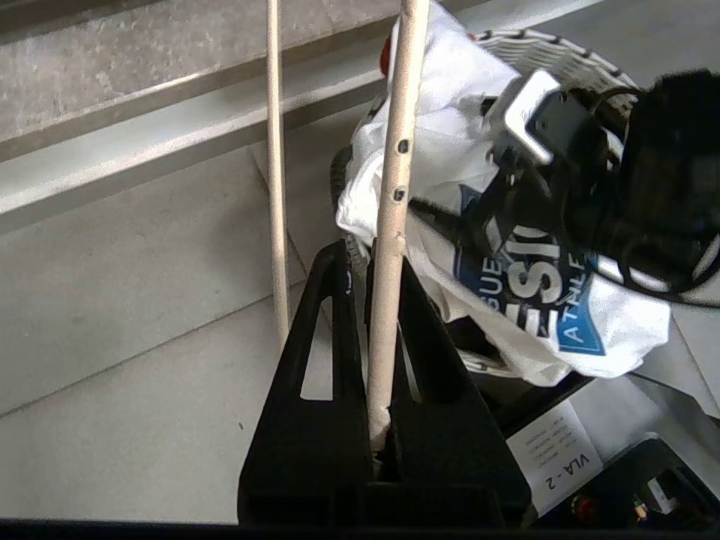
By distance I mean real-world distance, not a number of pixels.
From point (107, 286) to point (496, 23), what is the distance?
2.453ft

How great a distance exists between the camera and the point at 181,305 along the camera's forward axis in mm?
729

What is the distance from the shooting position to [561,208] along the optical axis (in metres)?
0.309

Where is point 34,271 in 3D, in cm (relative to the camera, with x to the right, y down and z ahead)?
(-47.8, 0.1, 67.3)

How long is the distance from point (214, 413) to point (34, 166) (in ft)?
1.383

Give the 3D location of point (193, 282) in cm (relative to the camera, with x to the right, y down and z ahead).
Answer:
(-25.9, 1.9, 73.8)

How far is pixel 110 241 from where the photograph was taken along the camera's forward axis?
0.708 m

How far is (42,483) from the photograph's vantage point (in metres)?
0.650

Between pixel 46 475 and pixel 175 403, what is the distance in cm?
20.1

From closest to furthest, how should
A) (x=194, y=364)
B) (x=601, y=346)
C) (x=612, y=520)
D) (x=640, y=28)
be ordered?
(x=601, y=346), (x=612, y=520), (x=194, y=364), (x=640, y=28)

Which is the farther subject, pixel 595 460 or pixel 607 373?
pixel 595 460

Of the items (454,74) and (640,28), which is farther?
(640,28)

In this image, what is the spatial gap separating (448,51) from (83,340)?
619 millimetres

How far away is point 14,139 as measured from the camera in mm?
448

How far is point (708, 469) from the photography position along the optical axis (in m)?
0.639

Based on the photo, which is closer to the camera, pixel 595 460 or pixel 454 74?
pixel 454 74

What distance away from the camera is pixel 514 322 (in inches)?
16.40

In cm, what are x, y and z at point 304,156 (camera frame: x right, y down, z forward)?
(-9.5, -18.9, 81.0)

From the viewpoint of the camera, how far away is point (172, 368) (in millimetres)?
715

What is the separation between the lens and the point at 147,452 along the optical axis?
694 millimetres

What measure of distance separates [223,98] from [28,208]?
31.4 centimetres

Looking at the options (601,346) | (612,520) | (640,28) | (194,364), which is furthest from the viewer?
(640,28)

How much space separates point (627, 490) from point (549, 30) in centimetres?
78.2
